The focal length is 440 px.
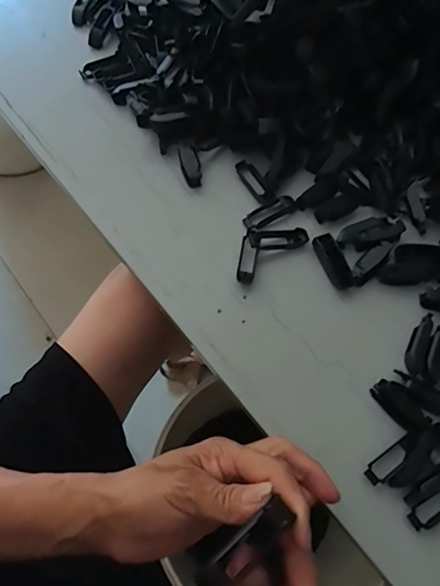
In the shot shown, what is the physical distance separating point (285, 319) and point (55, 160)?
0.957 feet

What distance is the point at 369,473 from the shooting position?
338 mm

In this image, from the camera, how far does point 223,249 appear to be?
0.414 m

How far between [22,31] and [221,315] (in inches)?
16.95

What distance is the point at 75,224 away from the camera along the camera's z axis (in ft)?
3.367

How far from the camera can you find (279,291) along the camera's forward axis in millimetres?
399

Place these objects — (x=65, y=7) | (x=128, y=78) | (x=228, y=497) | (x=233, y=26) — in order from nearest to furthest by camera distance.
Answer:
(x=228, y=497) → (x=233, y=26) → (x=128, y=78) → (x=65, y=7)

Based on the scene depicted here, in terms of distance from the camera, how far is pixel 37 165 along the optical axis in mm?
1104

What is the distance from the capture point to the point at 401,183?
443 millimetres

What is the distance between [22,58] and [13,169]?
0.658 metres

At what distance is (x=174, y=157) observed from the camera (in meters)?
0.462

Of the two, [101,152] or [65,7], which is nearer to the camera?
[101,152]

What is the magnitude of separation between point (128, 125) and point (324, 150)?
0.689 feet

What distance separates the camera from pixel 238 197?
0.437 metres

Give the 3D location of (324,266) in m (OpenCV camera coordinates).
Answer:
(0.096, -0.024, 0.408)

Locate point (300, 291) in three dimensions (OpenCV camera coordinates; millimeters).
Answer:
(72, -2, 399)

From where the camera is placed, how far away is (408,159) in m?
0.449

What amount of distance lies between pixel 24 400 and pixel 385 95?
493 mm

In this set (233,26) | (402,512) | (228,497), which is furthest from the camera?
(233,26)

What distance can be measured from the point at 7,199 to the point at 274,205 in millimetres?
891

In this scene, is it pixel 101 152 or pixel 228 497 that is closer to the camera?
pixel 228 497

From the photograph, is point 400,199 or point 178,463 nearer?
point 178,463

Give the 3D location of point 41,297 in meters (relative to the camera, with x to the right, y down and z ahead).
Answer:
(-0.405, 0.010, 1.005)
